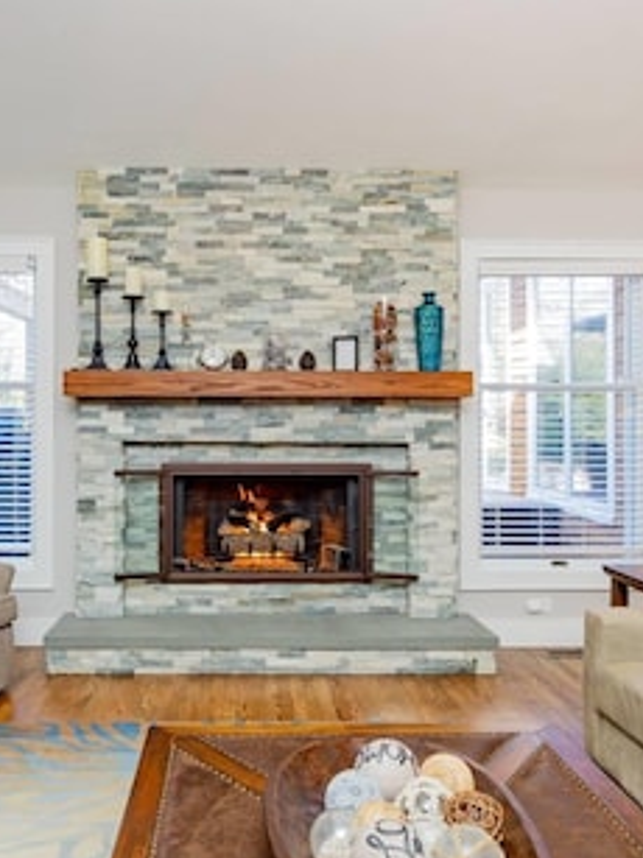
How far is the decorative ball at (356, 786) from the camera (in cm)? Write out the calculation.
Opposite edges: (323, 793), (382, 793)
True size ≈ 11.3 cm
Size in pixels = 382 − 323 = 59 px
Focal length ≈ 820 px
Distance from the camera = focal length × true size / size in pixels = 820 × 11.3 / 59 = 157.1 cm
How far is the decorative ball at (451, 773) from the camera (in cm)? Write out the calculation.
Opposite edges: (424, 758), (475, 789)
True size ≈ 11.9 cm
Size in pixels = √((475 − 424)² + (789 − 758)²) = 60 px
Distance from the camera = focal length × true size / size in pixels = 820 × 11.9 / 60 = 162.6 cm
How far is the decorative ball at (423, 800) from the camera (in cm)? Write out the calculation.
Opposite edges: (395, 798), (450, 797)
True size ≈ 10.0 cm
Size in pixels = √((450 − 395)² + (798 − 797)²) = 55 px
Distance from the camera = focal length × true size / size in pixels = 820 × 10.0 / 55 = 149.1 cm
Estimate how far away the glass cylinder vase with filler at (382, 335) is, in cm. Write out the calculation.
Opposite edges: (384, 299), (384, 371)
True size ≈ 36.8 cm
Size in pixels = 371 − 299 = 72 px
Distance from the camera = focal length × true size / size in pixels = 820 × 36.8 / 72 = 419.1 cm
